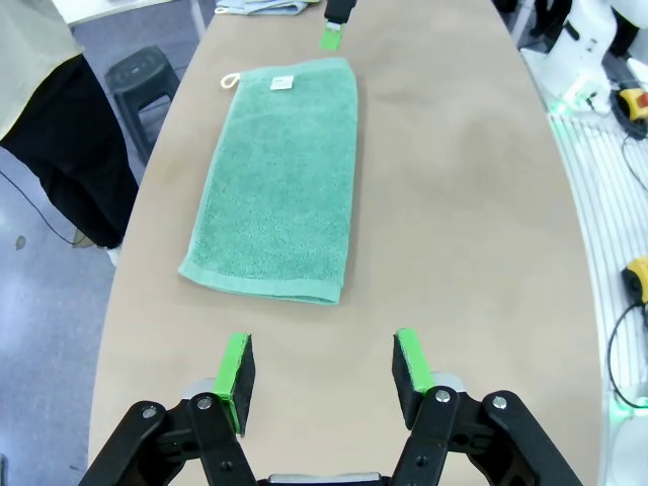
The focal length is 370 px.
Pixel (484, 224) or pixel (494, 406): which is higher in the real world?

pixel (494, 406)

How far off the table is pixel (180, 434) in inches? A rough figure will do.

approximately 11 in

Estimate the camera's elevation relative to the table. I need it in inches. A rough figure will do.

approximately 15 in

